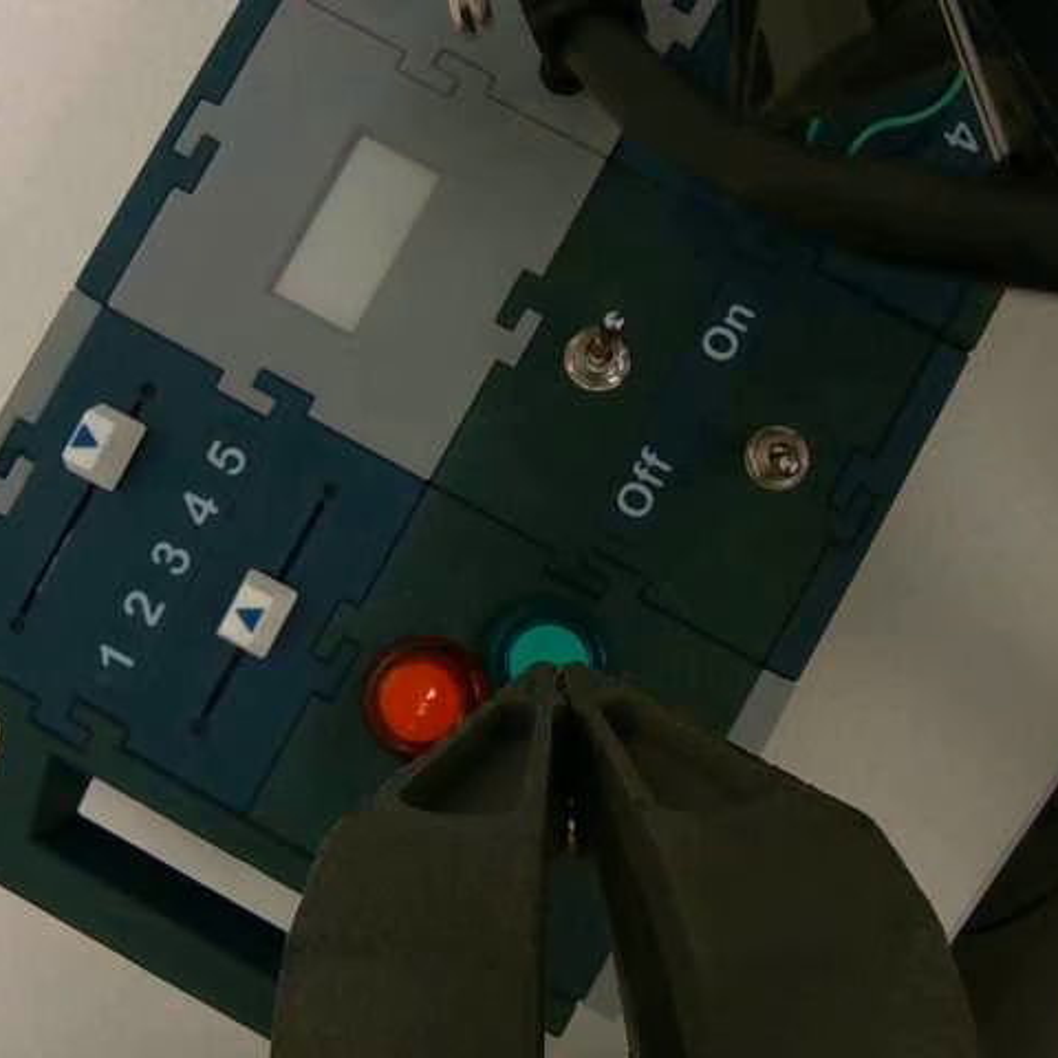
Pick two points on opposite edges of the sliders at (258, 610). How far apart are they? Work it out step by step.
Actual size ≈ 2.0 cm
Endpoints: (239, 649), (274, 578)
Size in pixels = √((274 - 239)² + (649 - 578)²) = 79 px
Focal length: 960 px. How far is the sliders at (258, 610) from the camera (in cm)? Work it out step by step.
Distance from the camera = focal length · actual size / size in pixels = 960 · 2.0 / 79 = 24.3 cm
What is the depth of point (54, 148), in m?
0.35
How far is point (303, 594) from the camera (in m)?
0.25
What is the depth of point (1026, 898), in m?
0.48
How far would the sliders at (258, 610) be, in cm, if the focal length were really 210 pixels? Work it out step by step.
Distance from the camera = focal length · actual size / size in pixels = 210 · 2.0 / 79 = 5.3 cm
